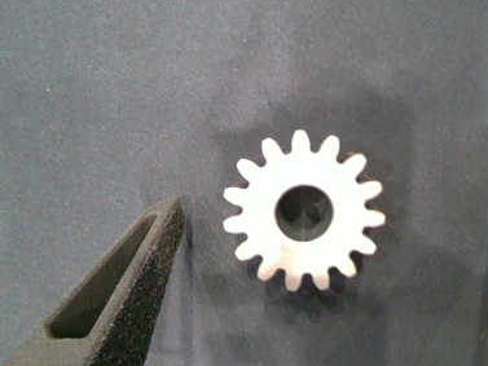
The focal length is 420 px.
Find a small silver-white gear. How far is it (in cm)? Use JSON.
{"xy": [302, 170], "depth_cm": 11.0}
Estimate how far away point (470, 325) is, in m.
0.14
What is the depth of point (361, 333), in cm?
14.4
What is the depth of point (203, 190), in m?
0.13
